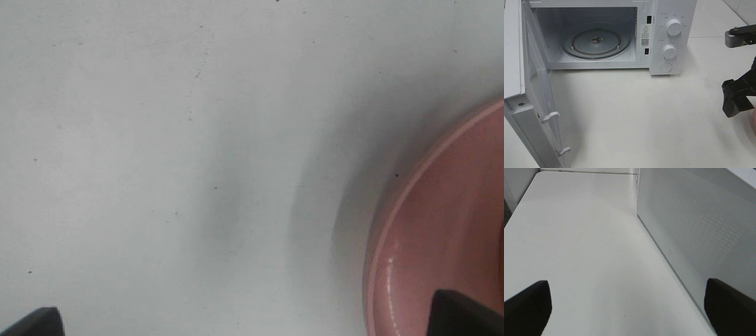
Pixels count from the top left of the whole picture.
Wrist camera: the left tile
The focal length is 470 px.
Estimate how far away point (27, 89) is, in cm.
23.0
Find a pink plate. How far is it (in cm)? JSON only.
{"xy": [408, 285], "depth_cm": 25.8}
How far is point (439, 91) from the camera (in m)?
0.246
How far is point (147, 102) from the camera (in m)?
0.236
